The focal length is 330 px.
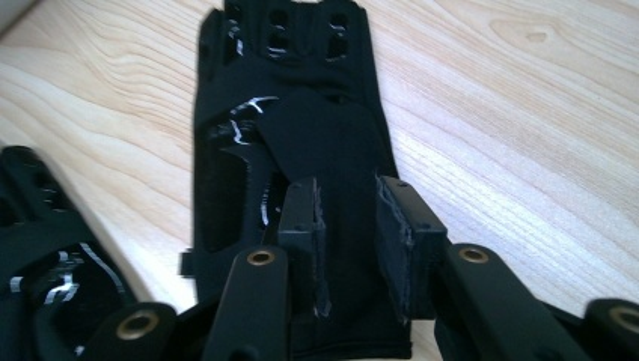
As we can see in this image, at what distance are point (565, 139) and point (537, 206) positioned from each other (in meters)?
0.039

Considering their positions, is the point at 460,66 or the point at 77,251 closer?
the point at 77,251

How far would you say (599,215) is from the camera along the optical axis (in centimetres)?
14.3

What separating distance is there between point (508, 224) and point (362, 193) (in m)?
0.067

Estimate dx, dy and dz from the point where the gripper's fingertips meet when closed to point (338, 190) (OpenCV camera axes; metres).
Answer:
(0.000, -0.004, 0.033)

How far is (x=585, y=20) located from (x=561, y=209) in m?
0.110

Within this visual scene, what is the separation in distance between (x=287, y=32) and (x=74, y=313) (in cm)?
16.9

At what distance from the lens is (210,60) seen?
7.13 inches

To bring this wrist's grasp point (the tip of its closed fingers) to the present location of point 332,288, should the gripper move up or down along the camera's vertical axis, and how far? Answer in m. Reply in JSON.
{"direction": "down", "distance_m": 0.035}

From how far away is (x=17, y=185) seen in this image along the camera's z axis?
0.544 feet

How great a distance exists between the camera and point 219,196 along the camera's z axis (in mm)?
155

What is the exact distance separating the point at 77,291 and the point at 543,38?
0.862ft

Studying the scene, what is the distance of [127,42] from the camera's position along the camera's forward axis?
0.206 m

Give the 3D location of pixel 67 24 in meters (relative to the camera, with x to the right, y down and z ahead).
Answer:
(-0.169, -0.106, 0.218)

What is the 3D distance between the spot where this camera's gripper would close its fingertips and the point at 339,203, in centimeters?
2.9

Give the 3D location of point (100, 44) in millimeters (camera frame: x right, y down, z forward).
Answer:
(-140, -88, 208)

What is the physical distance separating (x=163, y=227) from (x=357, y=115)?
112 millimetres

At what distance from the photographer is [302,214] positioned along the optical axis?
3.29 inches

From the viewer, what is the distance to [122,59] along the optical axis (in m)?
0.202

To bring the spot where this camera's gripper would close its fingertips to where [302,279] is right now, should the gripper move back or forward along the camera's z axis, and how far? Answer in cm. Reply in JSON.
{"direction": "back", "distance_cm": 3.6}

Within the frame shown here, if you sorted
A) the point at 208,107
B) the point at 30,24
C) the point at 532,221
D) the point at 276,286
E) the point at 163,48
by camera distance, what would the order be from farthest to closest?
the point at 30,24, the point at 163,48, the point at 208,107, the point at 532,221, the point at 276,286

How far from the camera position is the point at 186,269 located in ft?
0.509

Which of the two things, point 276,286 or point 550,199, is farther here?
point 550,199

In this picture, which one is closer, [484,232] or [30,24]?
[484,232]

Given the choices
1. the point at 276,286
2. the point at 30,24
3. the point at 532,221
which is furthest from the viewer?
the point at 30,24

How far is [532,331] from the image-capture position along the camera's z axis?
5.0cm

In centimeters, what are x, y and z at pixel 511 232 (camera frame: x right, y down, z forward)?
(8.6, 2.3, 14.4)
